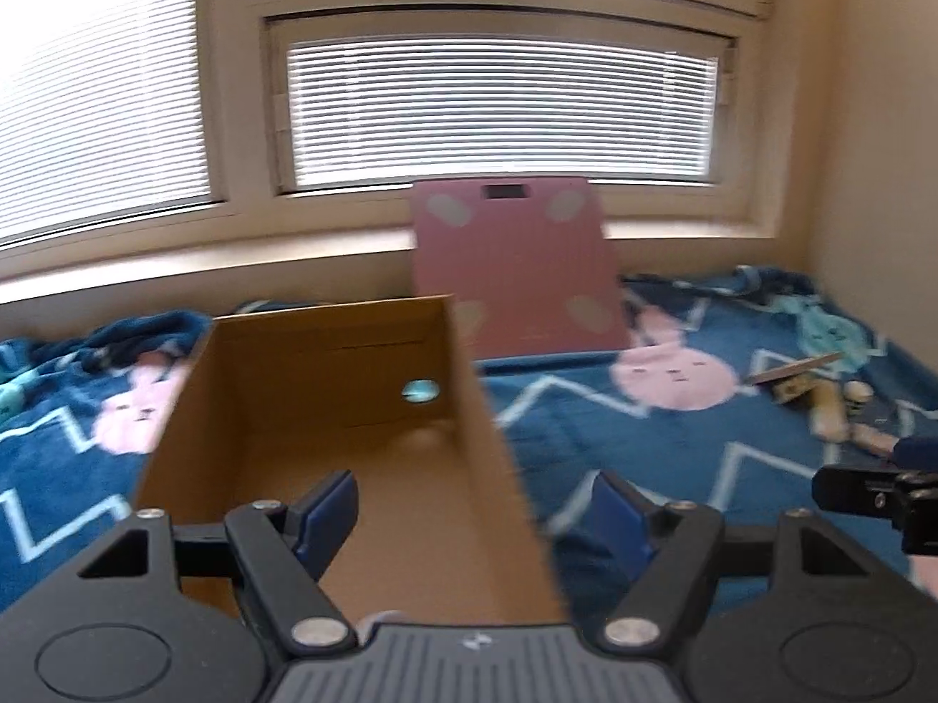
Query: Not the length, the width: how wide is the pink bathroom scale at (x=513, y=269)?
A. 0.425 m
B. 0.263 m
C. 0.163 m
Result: B.
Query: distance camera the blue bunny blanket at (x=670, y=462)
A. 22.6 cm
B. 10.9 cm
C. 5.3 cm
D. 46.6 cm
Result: D.
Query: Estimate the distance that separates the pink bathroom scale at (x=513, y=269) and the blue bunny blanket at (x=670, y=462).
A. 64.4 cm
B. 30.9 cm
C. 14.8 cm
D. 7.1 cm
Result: B.
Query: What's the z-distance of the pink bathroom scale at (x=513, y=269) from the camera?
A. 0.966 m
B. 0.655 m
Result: B.
